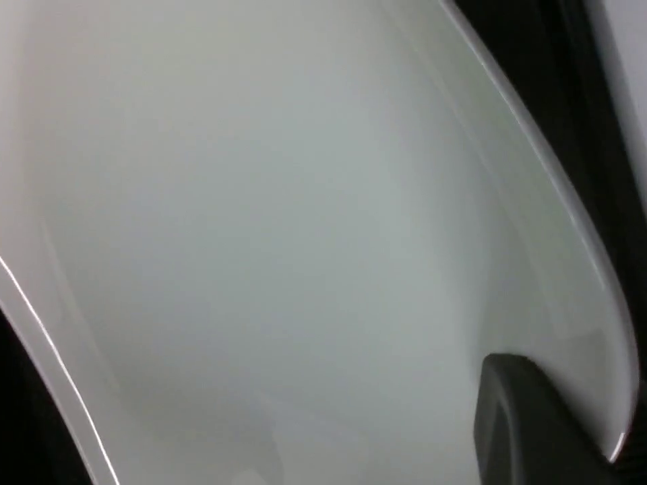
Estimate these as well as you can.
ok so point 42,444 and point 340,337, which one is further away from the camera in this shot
point 42,444

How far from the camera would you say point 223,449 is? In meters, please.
0.209 m

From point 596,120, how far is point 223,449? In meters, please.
0.156 m

